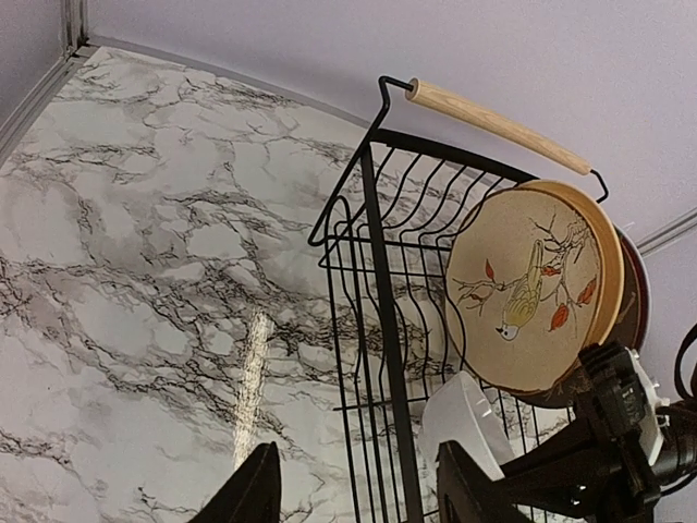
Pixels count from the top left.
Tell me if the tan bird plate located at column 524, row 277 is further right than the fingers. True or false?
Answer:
True
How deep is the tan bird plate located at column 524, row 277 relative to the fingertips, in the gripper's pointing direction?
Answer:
22.7 cm
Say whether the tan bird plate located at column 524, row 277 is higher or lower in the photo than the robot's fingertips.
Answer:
Higher
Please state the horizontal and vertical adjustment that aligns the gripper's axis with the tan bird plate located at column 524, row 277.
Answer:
Right: 15.6 cm, then down: 5.0 cm
